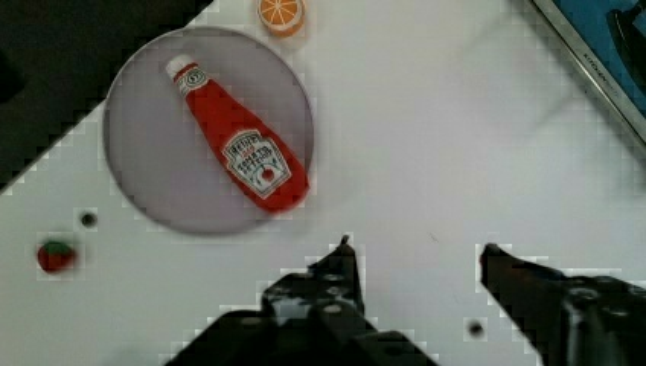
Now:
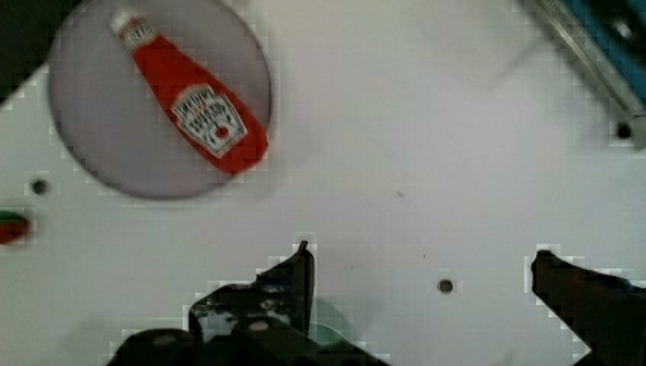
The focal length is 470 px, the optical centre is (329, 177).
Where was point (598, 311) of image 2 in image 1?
on the gripper
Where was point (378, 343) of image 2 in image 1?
hidden
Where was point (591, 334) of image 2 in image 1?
on the gripper
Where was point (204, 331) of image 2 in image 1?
on the gripper
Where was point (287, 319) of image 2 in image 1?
on the gripper
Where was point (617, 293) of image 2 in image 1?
on the gripper
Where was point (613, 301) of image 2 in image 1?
on the gripper
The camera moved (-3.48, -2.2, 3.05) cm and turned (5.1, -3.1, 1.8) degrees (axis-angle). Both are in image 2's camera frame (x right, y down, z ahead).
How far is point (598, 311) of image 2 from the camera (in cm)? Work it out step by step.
Match in image 1: it moves with the camera, so can't triangulate
Depth ≈ 13.6 cm
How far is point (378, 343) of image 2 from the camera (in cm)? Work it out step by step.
Match in image 1: hidden, so can't triangulate
Depth ≈ 48.9 cm
